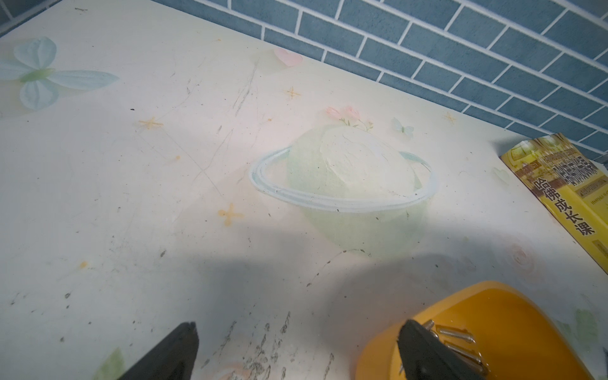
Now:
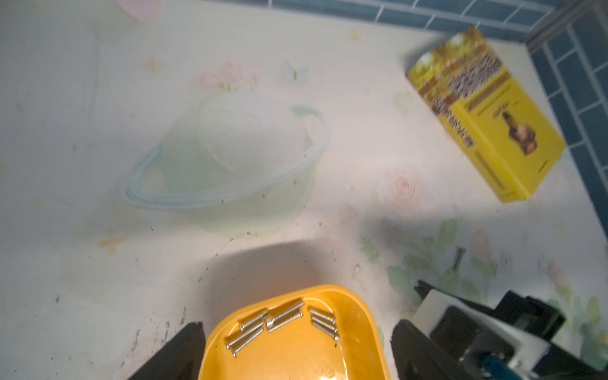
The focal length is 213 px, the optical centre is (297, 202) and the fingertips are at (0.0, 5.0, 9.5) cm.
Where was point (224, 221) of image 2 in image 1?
[339, 231]
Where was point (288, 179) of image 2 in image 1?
[401, 210]
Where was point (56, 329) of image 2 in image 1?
[150, 286]
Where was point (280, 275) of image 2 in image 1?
[396, 310]
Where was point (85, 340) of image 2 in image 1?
[174, 312]
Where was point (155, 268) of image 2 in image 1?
[265, 254]
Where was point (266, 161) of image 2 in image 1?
[380, 187]
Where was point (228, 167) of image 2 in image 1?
[345, 182]
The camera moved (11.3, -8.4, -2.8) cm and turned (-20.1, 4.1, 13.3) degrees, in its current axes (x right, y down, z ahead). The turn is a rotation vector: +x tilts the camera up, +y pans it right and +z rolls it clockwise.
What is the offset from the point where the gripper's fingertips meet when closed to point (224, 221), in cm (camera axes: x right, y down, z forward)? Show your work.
In image 1: (339, 231)
Lens distortion: small
With the camera's turn undone = (339, 231) rotated by (20.1, -4.1, -13.3) degrees = (321, 147)
Shift in x = 321 - 224 = 97 px
Pixels from centre = 321 - 297 = 24 px
Depth = (focal length * move right - pixels from centre * move ahead) / shift = (213 * 11.3 - 24 * (-2.8)) / 97 = (2406.9 - (-67.2)) / 97 = 2474.1 / 97 = 25.5 cm
Right of the camera ≈ -8.7 cm
Down from the camera ≈ 2.1 cm
From the fingertips = (right, down, depth) - fingertips = (-8.7, 2.1, 25.5) - (0.0, 5.0, 9.5) = (-8.7, -2.9, 16.0) cm
Would the fingertips close on that exact spot? no
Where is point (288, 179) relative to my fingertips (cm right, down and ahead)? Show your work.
In image 1: (401, 210)
Lens distortion: small
With the camera's turn undone = (401, 210) rotated by (20.1, -4.1, -13.3) degrees = (379, 111)
Shift in x = 379 - 288 = 91 px
Pixels from centre = 379 - 297 = 82 px
Depth = (focal length * move right - pixels from centre * move ahead) / shift = (213 * 11.3 - 82 * (-2.8)) / 91 = (2406.9 - (-229.6)) / 91 = 2636.5 / 91 = 29.0 cm
Right of the camera ≈ -1.1 cm
Down from the camera ≈ -3.0 cm
From the fingertips = (right, down, depth) - fingertips = (-1.1, -3.0, 29.0) - (0.0, 5.0, 9.5) = (-1.1, -8.0, 19.5) cm
Would the fingertips close on that exact spot? no
